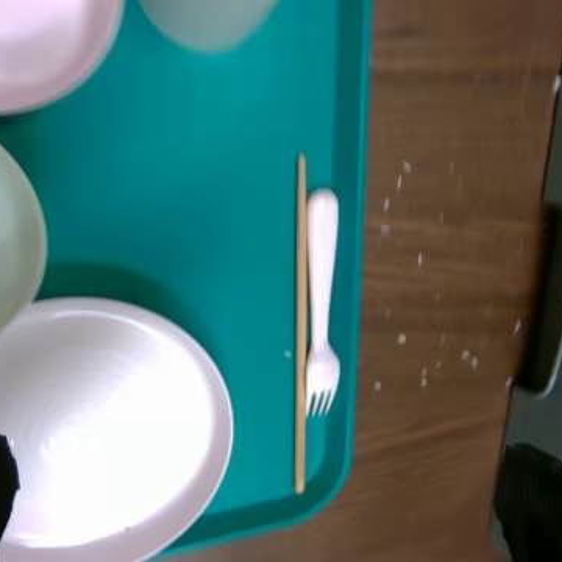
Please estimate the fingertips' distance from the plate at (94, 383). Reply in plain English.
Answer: About 0.234 meters straight-line.
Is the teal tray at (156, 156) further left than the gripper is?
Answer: Yes.
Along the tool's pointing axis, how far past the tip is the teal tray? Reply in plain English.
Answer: Still 0.218 meters.
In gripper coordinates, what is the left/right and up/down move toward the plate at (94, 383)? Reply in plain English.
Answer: Go 0.099 meters to the left and 0.117 meters down.
